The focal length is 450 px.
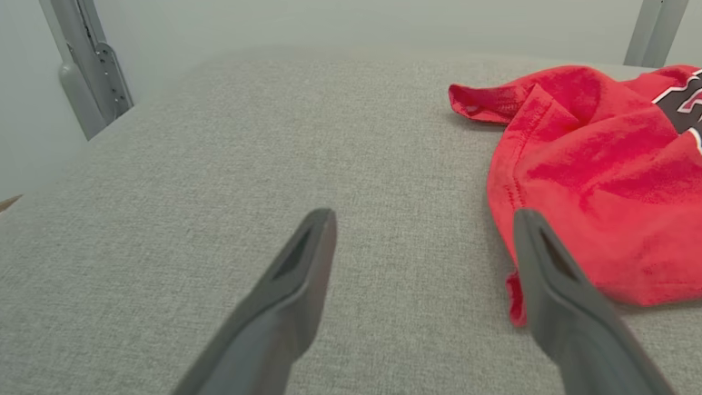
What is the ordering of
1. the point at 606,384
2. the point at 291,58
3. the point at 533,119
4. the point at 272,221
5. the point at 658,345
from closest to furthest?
the point at 606,384, the point at 658,345, the point at 272,221, the point at 533,119, the point at 291,58

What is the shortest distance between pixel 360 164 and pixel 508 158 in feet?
0.32

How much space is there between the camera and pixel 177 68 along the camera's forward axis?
35.60 inches

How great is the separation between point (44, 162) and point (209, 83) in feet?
1.51

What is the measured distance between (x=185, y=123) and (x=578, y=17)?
661 millimetres

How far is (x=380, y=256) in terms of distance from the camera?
0.24m

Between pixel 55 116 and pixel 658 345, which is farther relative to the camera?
pixel 55 116

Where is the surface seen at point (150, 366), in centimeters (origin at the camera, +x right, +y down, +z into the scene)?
(-8.7, 7.4, 20.5)

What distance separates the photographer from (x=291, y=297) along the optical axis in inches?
3.20

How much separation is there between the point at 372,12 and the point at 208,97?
1.515ft

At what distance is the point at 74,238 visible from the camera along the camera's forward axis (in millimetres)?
269

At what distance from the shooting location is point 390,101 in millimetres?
368

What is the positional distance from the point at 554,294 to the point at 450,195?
7.68 inches

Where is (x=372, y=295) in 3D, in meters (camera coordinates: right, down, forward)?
(0.011, 0.049, 0.220)

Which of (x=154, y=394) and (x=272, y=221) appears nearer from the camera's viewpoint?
(x=154, y=394)

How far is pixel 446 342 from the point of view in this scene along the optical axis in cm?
19.8

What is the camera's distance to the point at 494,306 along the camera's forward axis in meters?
0.21

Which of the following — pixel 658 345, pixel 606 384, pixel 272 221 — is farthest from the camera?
pixel 272 221

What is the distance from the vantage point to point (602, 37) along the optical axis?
2.354 ft

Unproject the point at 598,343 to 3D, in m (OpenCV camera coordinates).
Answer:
(0.039, 0.023, 0.065)

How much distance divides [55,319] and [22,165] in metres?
0.60

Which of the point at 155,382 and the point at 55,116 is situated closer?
the point at 155,382

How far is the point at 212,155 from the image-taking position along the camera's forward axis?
32.3 cm
